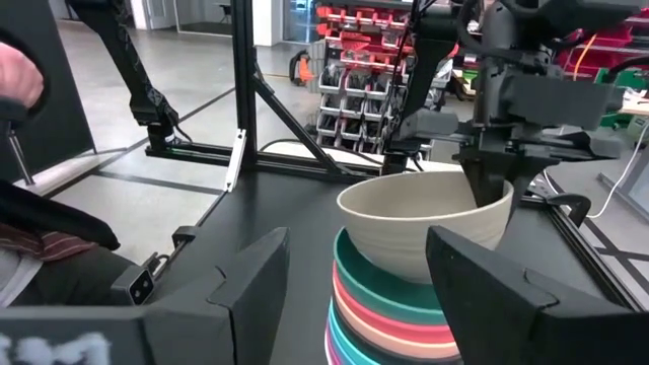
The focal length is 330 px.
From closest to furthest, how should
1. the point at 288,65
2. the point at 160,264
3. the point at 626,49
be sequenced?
the point at 160,264, the point at 626,49, the point at 288,65

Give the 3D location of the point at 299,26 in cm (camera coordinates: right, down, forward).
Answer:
(-42.4, -250.7, 520.3)

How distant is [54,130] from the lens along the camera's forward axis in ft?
7.284

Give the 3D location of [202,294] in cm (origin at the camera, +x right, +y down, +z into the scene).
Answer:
(-2.3, 2.1, 6.1)

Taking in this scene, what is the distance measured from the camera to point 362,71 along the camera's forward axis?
222.3 centimetres

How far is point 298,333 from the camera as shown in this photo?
1.448ft

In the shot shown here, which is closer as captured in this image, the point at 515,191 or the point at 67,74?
the point at 515,191

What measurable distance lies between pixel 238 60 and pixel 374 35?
1.707m

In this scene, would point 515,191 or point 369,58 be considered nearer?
point 515,191

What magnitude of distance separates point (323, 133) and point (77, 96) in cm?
179.6

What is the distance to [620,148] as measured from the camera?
27.7 centimetres

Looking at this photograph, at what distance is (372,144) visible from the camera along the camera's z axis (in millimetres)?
2372

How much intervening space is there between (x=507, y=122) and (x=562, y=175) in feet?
10.173

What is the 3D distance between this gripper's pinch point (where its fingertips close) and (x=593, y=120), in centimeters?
21.8

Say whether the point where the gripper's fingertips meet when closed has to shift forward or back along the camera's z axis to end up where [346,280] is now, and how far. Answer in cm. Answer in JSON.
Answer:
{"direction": "forward", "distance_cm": 16.0}

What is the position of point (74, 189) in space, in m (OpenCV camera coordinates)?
(-1.625, 0.034, 2.090)

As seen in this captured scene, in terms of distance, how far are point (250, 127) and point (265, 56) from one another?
496.8cm

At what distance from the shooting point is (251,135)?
787 millimetres

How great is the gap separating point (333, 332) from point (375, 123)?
2111 mm

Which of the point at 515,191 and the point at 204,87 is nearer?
the point at 515,191

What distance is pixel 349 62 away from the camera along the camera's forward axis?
86.64 inches

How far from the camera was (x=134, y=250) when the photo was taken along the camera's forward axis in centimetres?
165.0

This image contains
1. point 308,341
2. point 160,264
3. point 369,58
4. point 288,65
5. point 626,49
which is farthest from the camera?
point 288,65

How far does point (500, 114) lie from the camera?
0.268 m

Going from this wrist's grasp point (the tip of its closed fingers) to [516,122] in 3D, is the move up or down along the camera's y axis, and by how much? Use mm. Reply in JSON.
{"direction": "up", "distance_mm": 69}

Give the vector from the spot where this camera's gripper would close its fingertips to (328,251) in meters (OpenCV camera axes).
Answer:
(-0.007, 0.102, 0.473)

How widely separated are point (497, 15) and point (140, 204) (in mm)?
2170
